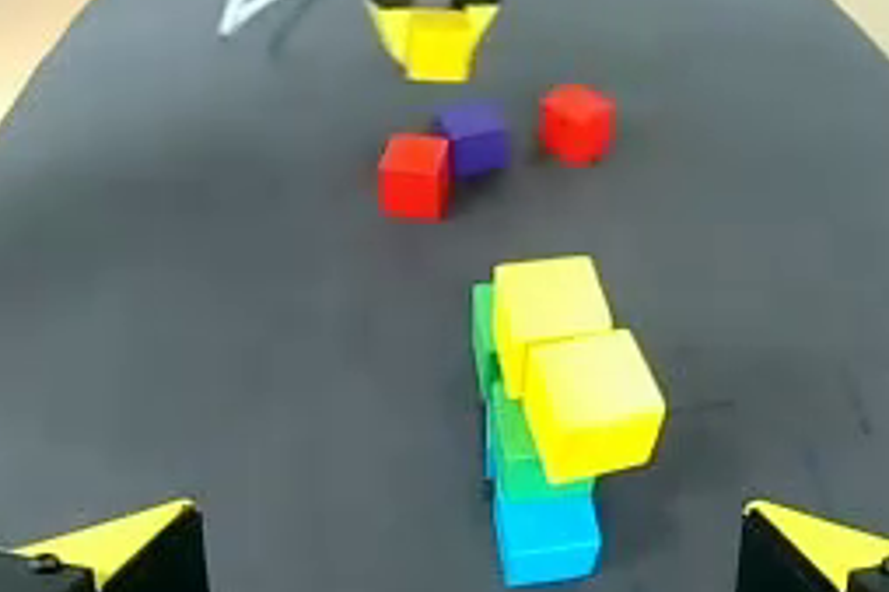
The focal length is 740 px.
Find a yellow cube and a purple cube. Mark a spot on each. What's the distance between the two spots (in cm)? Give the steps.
Yellow cube: pixel (596, 404), depth ≈ 19.2 cm
Purple cube: pixel (481, 138), depth ≈ 38.4 cm
Offset in the image plane ≈ 10.6 cm
Depth offset = 38.4 − 19.2 = 19.2 cm
Straight-line distance = √(offset in the image plane² + depth offset²) = √(10.6² + 19.2²) = 21.9 cm
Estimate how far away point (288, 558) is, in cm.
24.3
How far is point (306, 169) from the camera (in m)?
0.402
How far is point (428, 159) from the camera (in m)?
0.362
